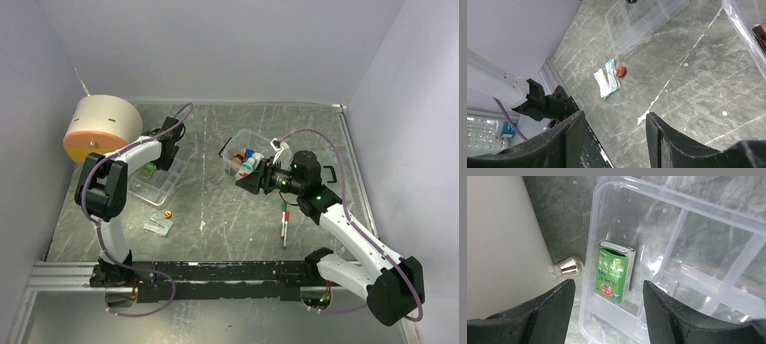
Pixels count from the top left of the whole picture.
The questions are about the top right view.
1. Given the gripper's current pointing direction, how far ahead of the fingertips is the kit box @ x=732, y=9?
11.2 cm
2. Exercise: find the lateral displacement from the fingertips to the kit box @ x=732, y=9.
11.7 cm right
